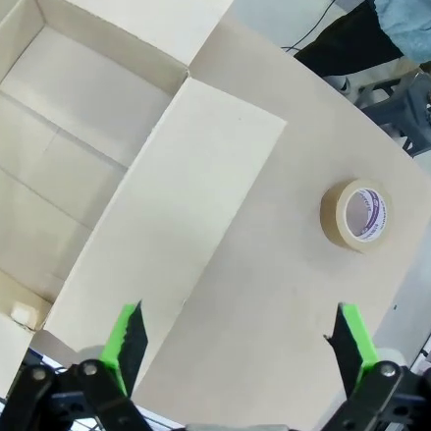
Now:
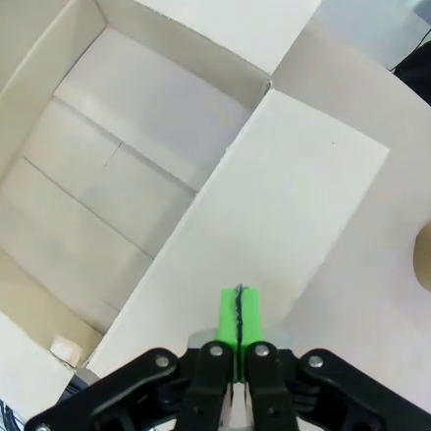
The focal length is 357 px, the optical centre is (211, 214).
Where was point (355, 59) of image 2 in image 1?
[264, 48]
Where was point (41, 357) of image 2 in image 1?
[3, 325]
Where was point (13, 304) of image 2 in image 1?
out of view
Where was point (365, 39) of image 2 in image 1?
[281, 27]
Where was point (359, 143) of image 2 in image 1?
[262, 119]
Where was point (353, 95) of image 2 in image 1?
[262, 80]
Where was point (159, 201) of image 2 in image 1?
[95, 179]
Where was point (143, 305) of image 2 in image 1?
[89, 265]
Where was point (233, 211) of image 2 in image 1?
[159, 179]
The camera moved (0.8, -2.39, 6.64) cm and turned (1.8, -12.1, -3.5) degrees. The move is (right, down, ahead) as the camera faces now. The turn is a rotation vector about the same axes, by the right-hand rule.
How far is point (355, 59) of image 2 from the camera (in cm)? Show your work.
In image 1: (264, 48)
Lens distortion: too large to triangulate
Estimated depth ≈ 43.3 cm
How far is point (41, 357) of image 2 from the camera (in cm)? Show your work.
In image 1: (3, 325)
Lens distortion: too large to triangulate
Estimated depth ≈ 32.2 cm
